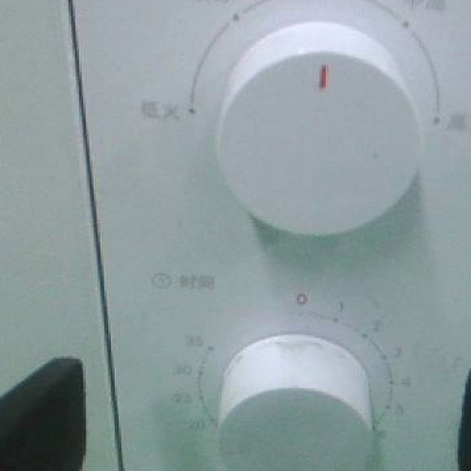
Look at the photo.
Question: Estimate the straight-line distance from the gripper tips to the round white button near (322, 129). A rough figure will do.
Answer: 5 centimeters

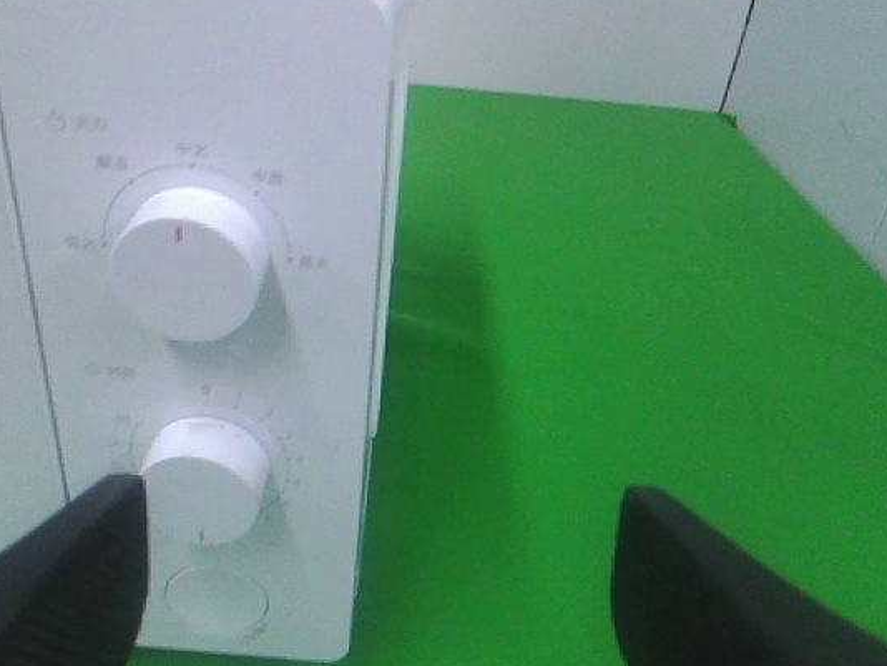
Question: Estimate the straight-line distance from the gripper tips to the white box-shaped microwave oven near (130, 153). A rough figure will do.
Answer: 12 centimeters

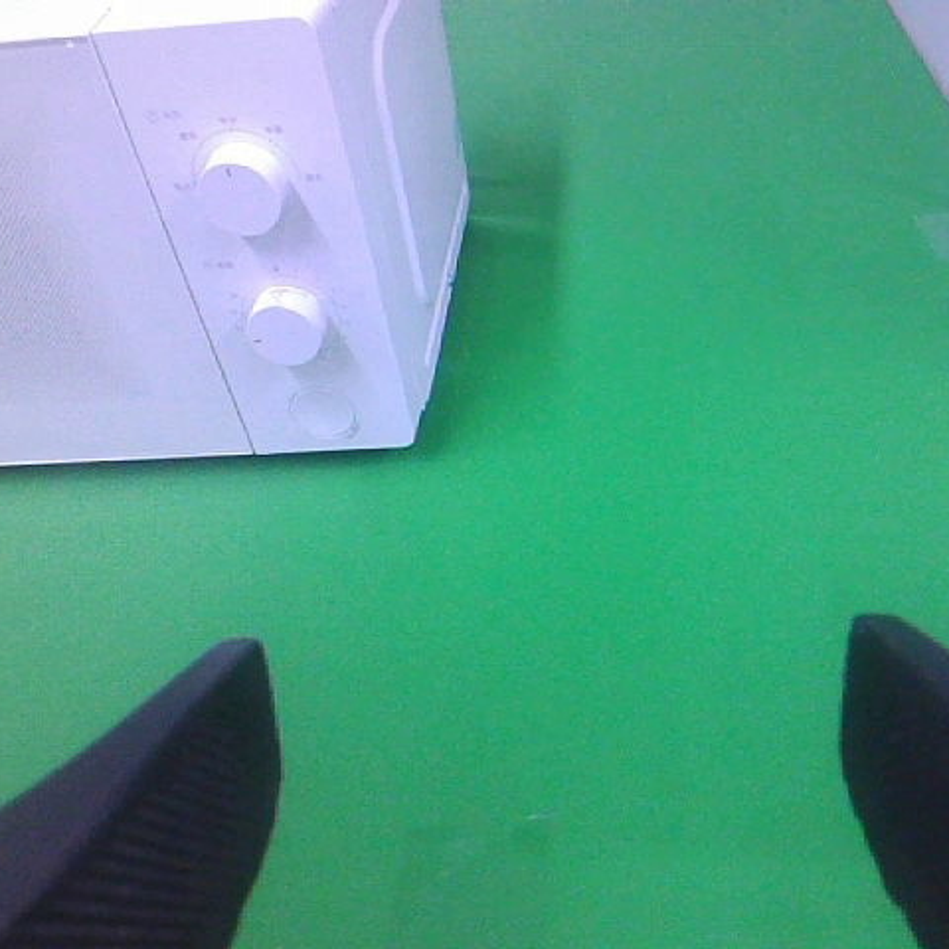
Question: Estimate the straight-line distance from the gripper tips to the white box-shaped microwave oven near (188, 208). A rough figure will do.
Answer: 39 centimeters

